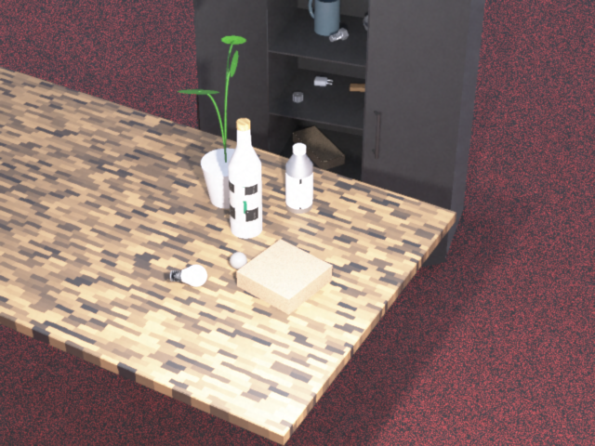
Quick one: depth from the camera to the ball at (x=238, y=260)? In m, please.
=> 2.72
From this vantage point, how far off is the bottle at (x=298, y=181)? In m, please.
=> 2.86
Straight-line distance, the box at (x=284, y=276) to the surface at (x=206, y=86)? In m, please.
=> 1.00
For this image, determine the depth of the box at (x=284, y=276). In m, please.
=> 2.66
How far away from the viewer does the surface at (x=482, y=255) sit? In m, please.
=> 3.94
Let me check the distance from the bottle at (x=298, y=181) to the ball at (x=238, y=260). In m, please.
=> 0.27
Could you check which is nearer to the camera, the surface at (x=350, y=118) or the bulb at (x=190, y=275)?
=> bulb at (x=190, y=275)
